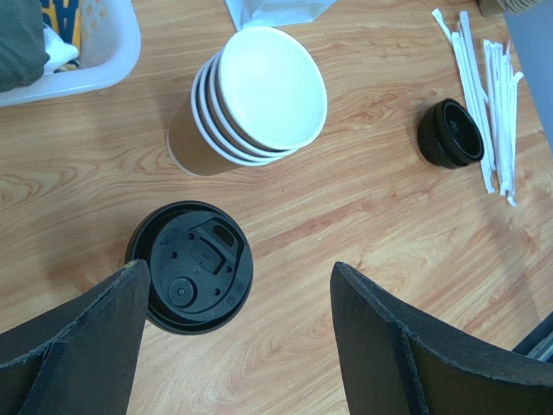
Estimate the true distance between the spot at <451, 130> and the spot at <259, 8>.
About 31 centimetres.

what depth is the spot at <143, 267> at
About 14 centimetres.

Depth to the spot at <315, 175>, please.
About 49 centimetres.

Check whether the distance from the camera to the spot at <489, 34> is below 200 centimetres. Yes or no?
Yes.

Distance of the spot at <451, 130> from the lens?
About 60 centimetres.

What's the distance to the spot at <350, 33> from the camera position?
About 56 centimetres.

